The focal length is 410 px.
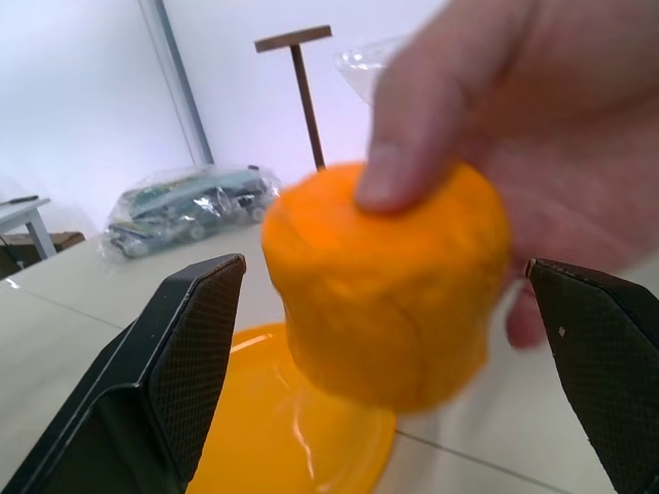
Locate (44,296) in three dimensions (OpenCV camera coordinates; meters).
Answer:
(-0.407, 0.073, 0.585)

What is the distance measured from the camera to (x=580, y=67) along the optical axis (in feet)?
0.338

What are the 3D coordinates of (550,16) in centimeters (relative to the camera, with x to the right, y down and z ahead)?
(5.5, -5.6, 9.7)

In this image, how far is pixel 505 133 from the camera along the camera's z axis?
0.412ft

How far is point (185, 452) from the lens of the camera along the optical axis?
0.219 feet

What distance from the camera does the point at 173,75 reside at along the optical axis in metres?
0.988

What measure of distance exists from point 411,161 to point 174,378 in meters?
0.063

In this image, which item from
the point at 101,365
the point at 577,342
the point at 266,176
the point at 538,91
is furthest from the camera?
the point at 266,176

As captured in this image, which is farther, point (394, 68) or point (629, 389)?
point (394, 68)

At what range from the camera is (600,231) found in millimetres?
117

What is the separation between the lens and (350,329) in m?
0.092

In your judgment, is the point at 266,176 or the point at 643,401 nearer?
the point at 643,401

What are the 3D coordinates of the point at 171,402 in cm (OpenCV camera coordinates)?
(-2.4, 2.4, 6.3)

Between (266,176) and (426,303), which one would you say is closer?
(426,303)

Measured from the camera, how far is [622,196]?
0.115 metres

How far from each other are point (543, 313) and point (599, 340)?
0.020 m

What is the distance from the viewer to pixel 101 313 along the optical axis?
0.497 m

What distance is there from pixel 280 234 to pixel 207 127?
3.298ft

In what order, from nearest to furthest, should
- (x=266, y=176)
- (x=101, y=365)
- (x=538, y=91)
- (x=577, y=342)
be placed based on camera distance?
1. (x=101, y=365)
2. (x=577, y=342)
3. (x=538, y=91)
4. (x=266, y=176)

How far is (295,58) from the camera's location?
0.478 m

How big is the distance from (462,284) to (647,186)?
7.0 centimetres

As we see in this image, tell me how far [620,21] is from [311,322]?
0.334 feet

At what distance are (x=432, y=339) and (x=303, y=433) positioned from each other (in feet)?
0.671
